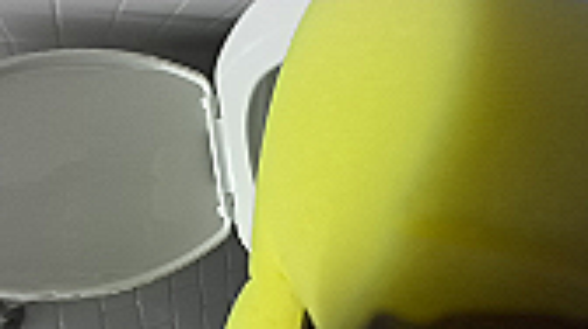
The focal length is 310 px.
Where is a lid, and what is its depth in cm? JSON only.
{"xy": [113, 215], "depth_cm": 46.8}
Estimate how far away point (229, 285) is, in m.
0.876
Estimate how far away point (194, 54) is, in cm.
77.0
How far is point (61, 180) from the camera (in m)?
0.443
